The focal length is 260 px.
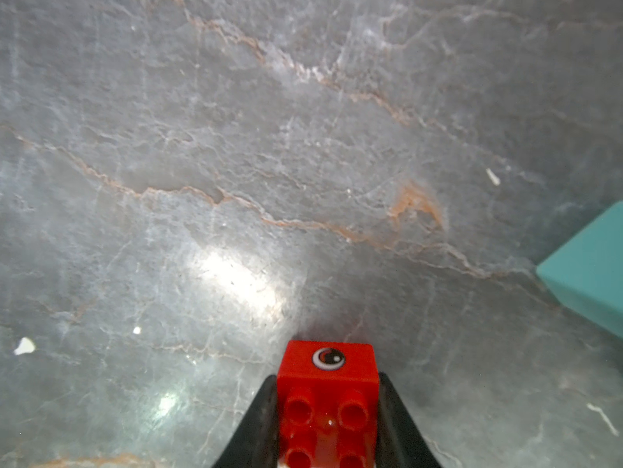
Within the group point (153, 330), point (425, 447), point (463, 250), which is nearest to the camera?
point (425, 447)

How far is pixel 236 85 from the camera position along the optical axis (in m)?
0.09

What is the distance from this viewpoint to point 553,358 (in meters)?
0.09

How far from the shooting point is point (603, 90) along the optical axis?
0.07 metres

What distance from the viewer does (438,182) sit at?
8.4 cm

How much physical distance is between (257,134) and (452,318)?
0.09m

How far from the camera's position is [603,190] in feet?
0.25

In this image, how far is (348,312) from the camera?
96mm

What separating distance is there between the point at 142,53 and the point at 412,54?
90 millimetres

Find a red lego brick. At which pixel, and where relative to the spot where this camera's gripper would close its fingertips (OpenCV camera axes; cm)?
[328, 397], offset (-0.1, -0.4, -1.5)

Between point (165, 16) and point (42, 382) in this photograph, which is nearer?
point (165, 16)

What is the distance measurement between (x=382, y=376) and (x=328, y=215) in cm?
5.5

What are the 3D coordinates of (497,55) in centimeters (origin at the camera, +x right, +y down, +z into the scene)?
(5.6, -5.0, 7.5)

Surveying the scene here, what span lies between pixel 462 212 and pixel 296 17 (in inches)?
3.13

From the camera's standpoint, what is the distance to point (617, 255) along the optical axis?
0.209ft

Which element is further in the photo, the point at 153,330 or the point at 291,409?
the point at 153,330

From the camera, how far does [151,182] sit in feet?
0.33

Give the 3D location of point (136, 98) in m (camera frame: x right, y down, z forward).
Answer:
(-0.061, -0.044, 0.095)
